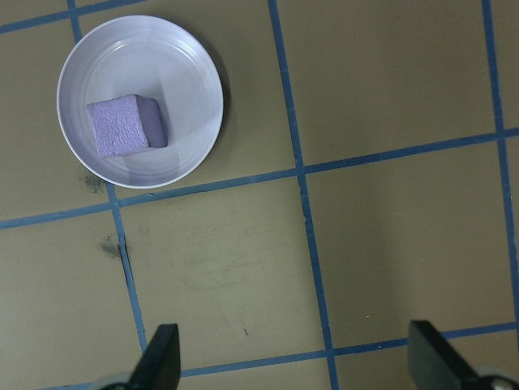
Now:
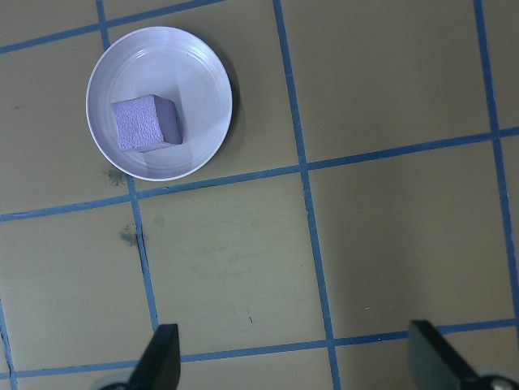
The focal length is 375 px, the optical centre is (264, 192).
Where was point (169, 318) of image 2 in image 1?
hidden
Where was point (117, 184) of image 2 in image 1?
[95, 191]
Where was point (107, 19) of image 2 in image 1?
[77, 5]
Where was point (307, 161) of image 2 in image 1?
[304, 164]
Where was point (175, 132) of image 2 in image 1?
[160, 134]
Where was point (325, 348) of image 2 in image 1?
[324, 359]
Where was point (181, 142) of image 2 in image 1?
[166, 145]
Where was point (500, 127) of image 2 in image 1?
[506, 127]
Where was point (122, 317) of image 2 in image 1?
[107, 333]
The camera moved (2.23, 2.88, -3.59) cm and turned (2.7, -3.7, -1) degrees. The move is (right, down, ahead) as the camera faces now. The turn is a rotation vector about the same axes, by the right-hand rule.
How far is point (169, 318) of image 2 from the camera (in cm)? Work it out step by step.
Same point in image 1: hidden, so can't triangulate
Depth by eye ≈ 52.7 cm
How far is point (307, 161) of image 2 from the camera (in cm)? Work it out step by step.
Same point in image 1: (304, 164)
Lens distortion: small
With the camera's turn undone = (304, 164) rotated by (-2.7, 3.7, 1) degrees = (329, 182)
Parallax in x = 329 - 307 = 22 px
Pixels from centre = 329 - 264 = 65 px
Depth = (focal length × move right - pixels from centre × move ahead) / parallax = (375 × 2.23 - 65 × (-3.59)) / 22 = (836.25 - (-233.35)) / 22 = 1069.6 / 22 = 48.6 cm
